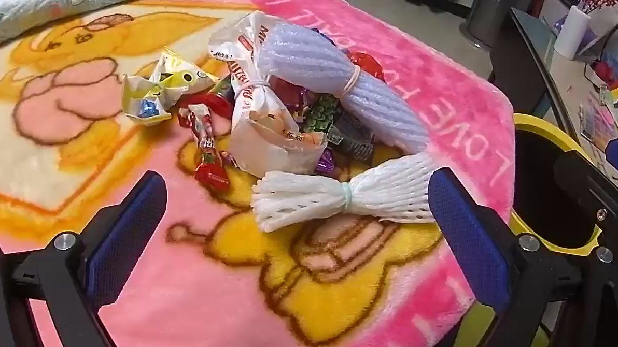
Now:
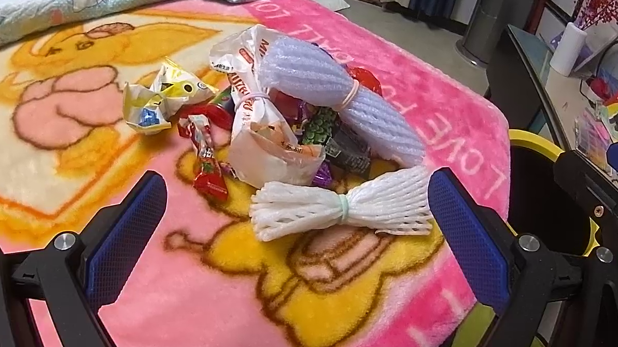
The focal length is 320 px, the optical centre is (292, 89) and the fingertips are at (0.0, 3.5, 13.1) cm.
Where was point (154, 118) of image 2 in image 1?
[154, 109]
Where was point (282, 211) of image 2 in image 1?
[284, 201]
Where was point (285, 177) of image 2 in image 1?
[287, 166]
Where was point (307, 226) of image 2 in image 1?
[309, 216]
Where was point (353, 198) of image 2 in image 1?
[356, 186]
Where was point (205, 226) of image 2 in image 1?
[207, 217]
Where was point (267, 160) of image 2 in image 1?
[268, 149]
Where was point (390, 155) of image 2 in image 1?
[393, 141]
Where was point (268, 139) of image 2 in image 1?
[269, 128]
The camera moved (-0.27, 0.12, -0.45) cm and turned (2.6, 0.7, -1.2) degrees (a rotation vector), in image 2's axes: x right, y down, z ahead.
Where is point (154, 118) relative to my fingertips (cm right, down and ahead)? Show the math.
In image 1: (154, 109)
Lens distortion: small
Without the rotation = (154, 109) rotated by (-2.6, -0.7, 1.2) degrees = (148, 121)
Disparity in x = 148 - 154 = -6 px, too small to triangulate
Depth ≈ 26.2 cm
Right of the camera ≈ -12.1 cm
Down from the camera ≈ 2.6 cm
From the fingertips = (right, down, depth) - fingertips = (-12.1, 2.6, 26.2) - (0.0, 3.5, 13.1) = (-12.1, -0.9, 13.1) cm
Between the fingers? no
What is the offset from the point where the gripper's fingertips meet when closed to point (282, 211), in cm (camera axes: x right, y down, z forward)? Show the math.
In image 1: (284, 201)
Lens distortion: small
Without the rotation = (284, 201) rotated by (-2.6, -0.7, 1.2) degrees = (277, 217)
Disparity in y = 217 - 211 = 6 px, too small to triangulate
Depth ≈ 20.3 cm
Right of the camera ≈ -0.7 cm
Down from the camera ≈ 8.2 cm
From the fingertips = (right, down, depth) - fingertips = (-0.7, 8.2, 20.3) - (0.0, 3.5, 13.1) = (-0.7, 4.7, 7.2) cm
Between the fingers? no
